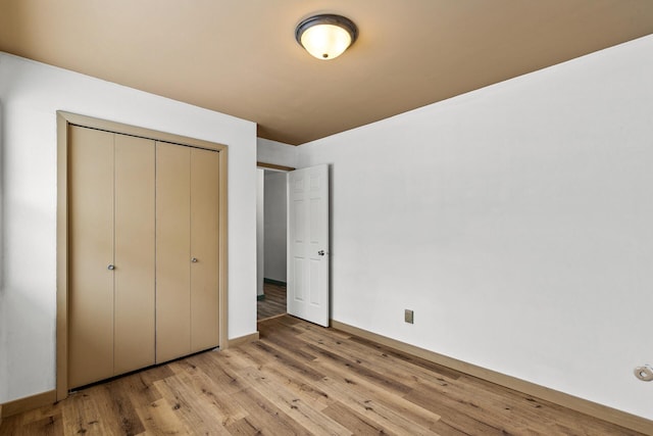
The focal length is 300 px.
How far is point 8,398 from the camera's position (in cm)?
207

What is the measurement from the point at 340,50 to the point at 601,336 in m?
2.56

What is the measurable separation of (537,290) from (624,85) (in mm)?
1506

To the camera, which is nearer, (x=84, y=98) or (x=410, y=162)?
(x=84, y=98)

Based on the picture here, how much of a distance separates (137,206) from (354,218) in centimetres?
225

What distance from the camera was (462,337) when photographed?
272 cm

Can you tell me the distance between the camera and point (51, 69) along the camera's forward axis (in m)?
2.25

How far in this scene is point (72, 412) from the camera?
211cm

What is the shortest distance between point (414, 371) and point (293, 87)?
270 cm

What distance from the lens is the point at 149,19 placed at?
5.62ft

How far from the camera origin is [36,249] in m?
2.18

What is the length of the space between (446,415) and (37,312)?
2986 mm

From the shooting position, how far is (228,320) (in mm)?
3199

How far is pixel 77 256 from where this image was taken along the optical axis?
7.74 ft

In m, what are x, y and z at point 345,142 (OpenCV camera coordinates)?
(0.24, -0.95, 3.79)

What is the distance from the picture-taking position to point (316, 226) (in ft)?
13.0

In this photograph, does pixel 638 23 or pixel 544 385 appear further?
pixel 544 385

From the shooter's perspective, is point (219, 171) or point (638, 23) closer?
point (638, 23)

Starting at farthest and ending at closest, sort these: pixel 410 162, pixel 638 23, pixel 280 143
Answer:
pixel 280 143, pixel 410 162, pixel 638 23

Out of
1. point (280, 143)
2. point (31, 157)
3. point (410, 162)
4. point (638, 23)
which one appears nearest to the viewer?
point (638, 23)

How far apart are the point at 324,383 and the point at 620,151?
8.88 feet

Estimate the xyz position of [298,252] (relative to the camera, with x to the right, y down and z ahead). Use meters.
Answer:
(-0.40, 0.49, 4.29)

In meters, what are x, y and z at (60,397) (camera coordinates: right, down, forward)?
(-1.96, 1.32, 2.23)
